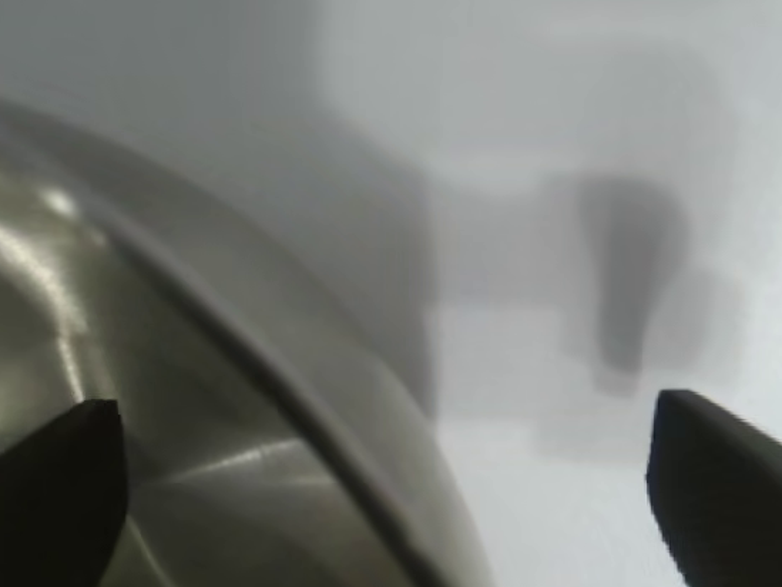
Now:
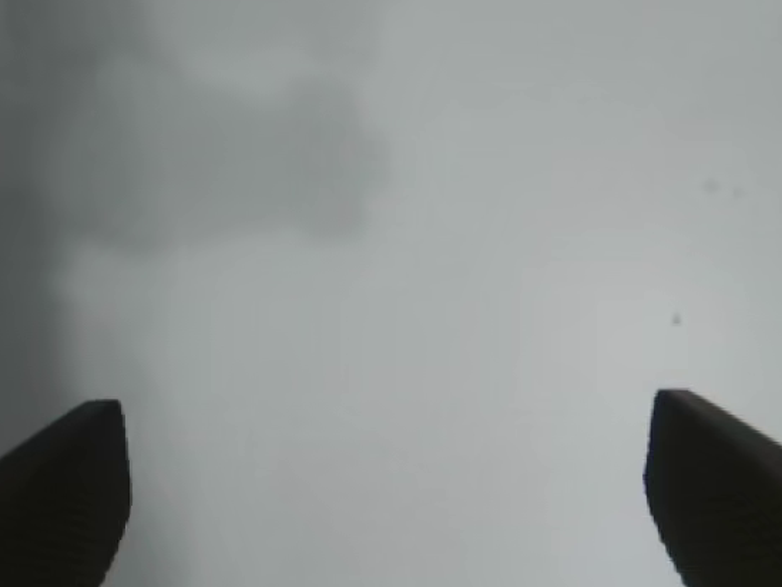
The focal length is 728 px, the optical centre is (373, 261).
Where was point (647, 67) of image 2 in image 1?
out of view
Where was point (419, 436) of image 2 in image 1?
out of view
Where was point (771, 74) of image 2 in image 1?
out of view
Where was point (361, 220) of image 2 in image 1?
out of view
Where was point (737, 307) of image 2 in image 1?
out of view
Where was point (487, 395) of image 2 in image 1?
out of view
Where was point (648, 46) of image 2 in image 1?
out of view
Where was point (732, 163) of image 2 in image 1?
out of view
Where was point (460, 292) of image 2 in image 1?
out of view
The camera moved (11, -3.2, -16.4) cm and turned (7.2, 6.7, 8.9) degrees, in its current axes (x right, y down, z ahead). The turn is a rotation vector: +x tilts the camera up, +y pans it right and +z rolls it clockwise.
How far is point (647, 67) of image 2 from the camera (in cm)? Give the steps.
In image 1: out of view, so can't triangulate
Depth ≈ 30.0 cm
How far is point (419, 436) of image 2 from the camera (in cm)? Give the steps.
In image 1: out of view, so can't triangulate
Depth ≈ 32.2 cm
